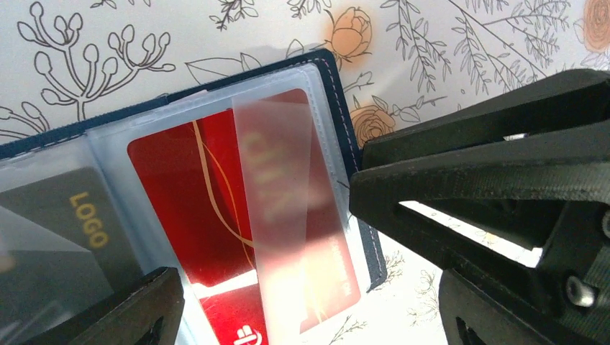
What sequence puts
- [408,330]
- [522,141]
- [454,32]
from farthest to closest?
1. [408,330]
2. [454,32]
3. [522,141]

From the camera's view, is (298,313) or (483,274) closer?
(483,274)

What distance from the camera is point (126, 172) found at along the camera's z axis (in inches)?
3.37

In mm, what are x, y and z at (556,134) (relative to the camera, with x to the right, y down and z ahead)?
(60, -9, 74)

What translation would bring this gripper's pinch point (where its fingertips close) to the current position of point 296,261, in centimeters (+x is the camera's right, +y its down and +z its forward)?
(-0.6, -0.3, 1.5)

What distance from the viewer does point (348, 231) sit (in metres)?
0.120

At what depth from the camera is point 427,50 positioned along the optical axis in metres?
0.131

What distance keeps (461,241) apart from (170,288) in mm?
88

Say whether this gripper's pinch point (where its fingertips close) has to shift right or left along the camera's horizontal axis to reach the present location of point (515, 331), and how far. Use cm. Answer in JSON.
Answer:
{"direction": "right", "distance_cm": 3.9}

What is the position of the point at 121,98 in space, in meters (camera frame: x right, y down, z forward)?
(-0.053, -0.021, 0.089)

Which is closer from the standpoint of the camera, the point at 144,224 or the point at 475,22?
the point at 144,224

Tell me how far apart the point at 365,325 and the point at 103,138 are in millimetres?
133

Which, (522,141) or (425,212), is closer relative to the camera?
(522,141)

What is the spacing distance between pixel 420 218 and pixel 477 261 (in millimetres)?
20

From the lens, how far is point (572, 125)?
0.324ft

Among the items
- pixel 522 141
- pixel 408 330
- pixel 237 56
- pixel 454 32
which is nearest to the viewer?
pixel 522 141

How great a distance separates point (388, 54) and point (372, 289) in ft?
0.337

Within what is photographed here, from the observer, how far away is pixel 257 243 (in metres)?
0.102

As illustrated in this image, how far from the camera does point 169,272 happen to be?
0.293 feet

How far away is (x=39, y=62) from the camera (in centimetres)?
8.0

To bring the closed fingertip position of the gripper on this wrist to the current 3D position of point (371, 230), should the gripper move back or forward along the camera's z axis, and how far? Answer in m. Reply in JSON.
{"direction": "forward", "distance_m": 0.039}

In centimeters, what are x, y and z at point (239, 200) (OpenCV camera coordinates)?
(-2.1, 0.9, 9.7)

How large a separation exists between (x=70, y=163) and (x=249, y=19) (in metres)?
0.067

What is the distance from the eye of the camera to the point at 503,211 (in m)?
0.120

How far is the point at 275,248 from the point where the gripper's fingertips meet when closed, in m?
0.018

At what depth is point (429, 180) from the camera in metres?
0.085

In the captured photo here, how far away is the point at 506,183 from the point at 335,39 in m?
0.074
